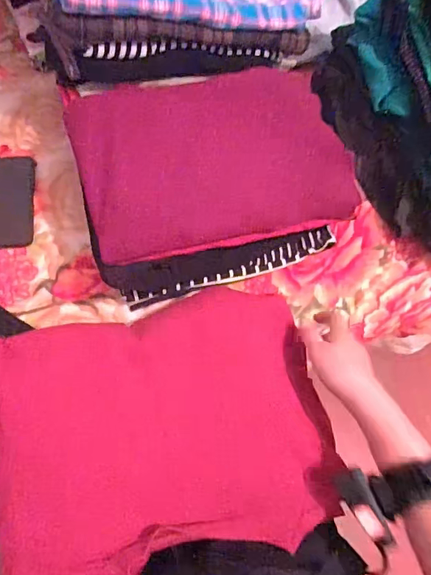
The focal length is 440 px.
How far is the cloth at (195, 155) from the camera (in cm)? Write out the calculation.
Edges: (81, 187), (341, 141)
Real size ≈ 33.0 cm
Size in pixels = √((341 − 81)² + (187 − 141)²) = 264 px
Distance = focal length × real size ÷ size in pixels = 440 × 33.0 ÷ 264 = 55.0 cm
